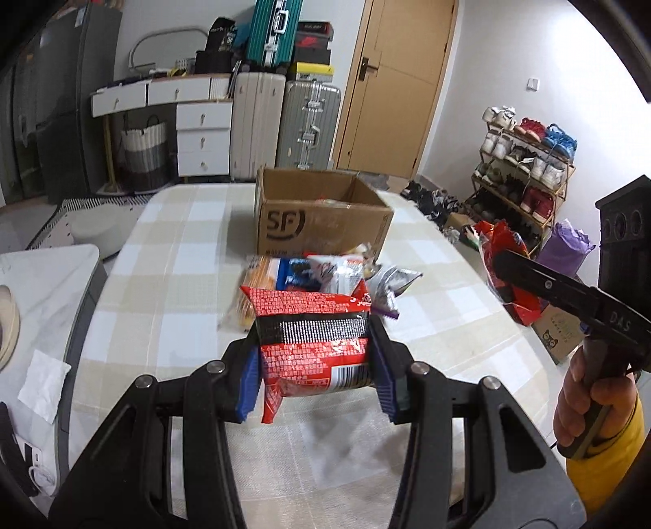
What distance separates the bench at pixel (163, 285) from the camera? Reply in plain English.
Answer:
The depth is 32.8 cm.
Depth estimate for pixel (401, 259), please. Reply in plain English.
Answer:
It's roughly 49.3 cm from the lens.
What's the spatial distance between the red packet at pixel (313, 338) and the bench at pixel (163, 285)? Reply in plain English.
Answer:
32.6 cm or so.
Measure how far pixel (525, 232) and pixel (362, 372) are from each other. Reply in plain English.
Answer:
About 212.5 cm apart.
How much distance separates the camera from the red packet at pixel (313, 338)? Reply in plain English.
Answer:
Around 10.3 cm.
